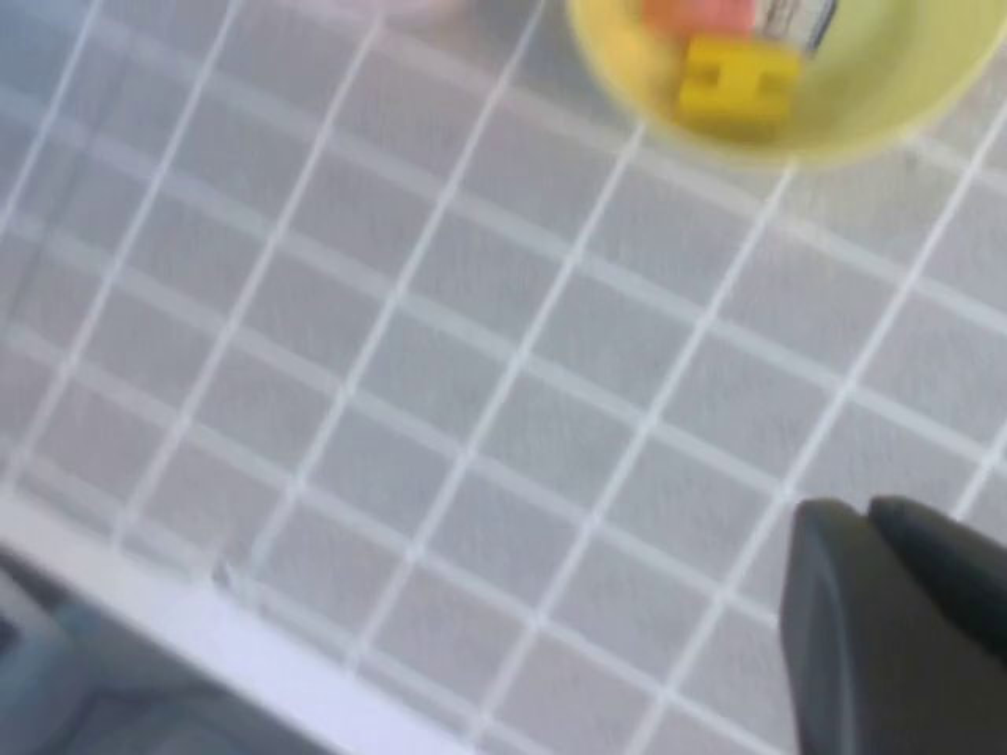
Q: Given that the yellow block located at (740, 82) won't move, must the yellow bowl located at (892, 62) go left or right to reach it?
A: left
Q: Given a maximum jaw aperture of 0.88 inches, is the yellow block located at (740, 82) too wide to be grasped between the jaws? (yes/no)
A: yes
